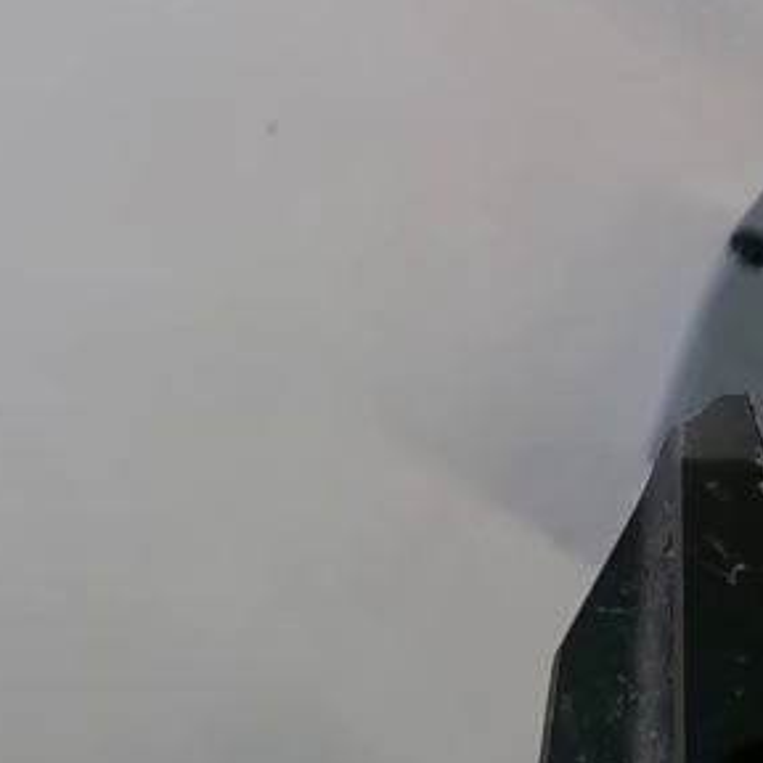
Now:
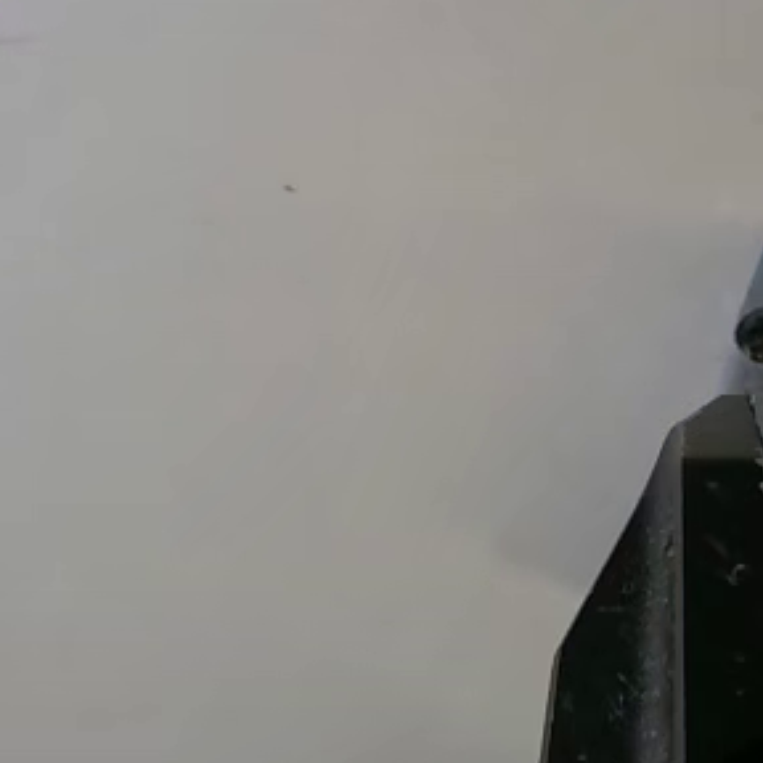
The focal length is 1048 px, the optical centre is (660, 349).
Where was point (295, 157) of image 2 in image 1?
[283, 99]
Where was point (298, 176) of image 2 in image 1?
[283, 117]
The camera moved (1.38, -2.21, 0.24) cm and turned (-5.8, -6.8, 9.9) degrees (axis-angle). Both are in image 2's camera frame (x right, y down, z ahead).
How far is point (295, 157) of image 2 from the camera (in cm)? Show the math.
Same point in image 1: (283, 99)
Lens distortion: small
With the camera's turn undone = (283, 99) rotated by (5.8, 6.8, -9.9) degrees = (365, 54)
Disparity in y = 54 − 157 = -103 px
Pixels from centre = 54 − 349 = -295 px
Depth = (focal length × move down − pixels from centre × move ahead) / disparity = (1048 × (-2.21) − (-295) × 0.24) / (-103) = (-2316.08 − (-70.8)) / (-103) = -2245.28 / (-103) = 21.8 cm
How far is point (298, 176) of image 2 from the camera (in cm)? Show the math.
Same point in image 1: (283, 117)
Lens distortion: small
With the camera's turn undone = (283, 117) rotated by (5.8, 6.8, -9.9) degrees = (368, 72)
Disparity in y = 72 − 176 = -104 px
Pixels from centre = 72 − 349 = -277 px
Depth = (focal length × move down − pixels from centre × move ahead) / disparity = (1048 × (-2.21) − (-277) × 0.24) / (-104) = (-2316.08 − (-66.48)) / (-104) = -2249.6 / (-104) = 21.6 cm
